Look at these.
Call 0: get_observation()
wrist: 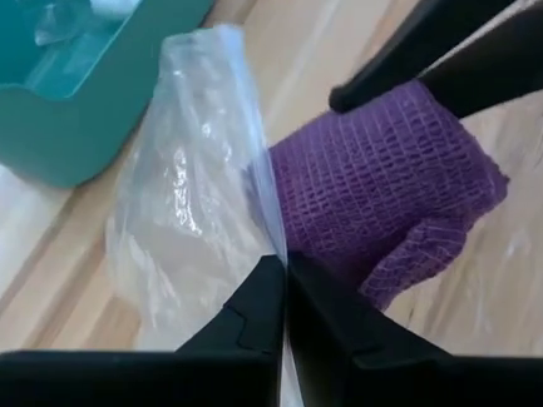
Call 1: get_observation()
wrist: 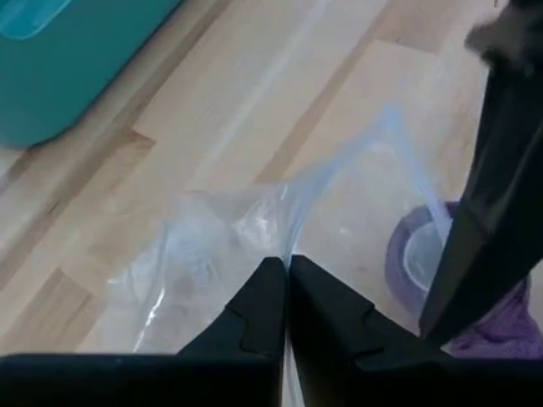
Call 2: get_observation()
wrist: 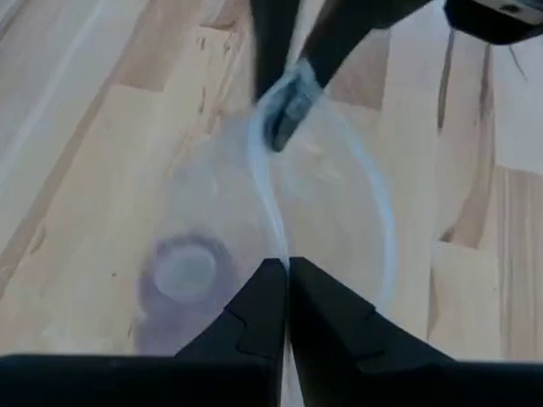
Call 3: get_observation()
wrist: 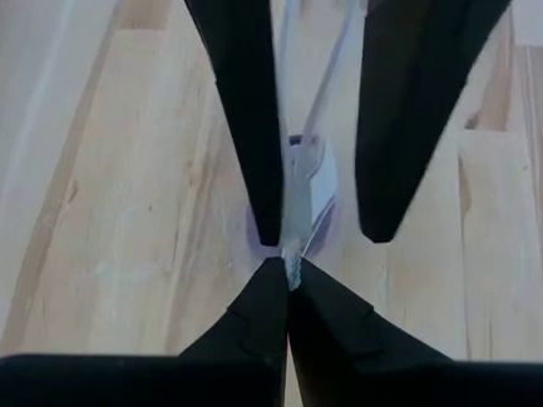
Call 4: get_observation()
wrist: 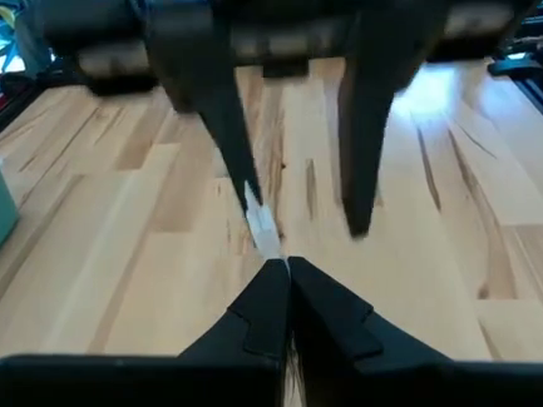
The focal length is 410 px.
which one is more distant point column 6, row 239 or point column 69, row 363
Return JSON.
{"estimate": "point column 6, row 239"}

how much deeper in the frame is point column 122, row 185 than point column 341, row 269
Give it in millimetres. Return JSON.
{"estimate_mm": 120}

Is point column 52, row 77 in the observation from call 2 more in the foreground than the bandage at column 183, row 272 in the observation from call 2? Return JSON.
{"estimate": false}

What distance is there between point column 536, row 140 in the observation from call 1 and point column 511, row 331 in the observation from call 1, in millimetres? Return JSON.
{"estimate_mm": 127}

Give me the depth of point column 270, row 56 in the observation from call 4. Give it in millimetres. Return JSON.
{"estimate_mm": 169}

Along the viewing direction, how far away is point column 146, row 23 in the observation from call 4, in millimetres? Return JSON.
{"estimate_mm": 150}

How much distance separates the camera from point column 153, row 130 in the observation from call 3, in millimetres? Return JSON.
{"estimate_mm": 291}

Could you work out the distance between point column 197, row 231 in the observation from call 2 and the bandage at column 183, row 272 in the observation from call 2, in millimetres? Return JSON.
{"estimate_mm": 30}

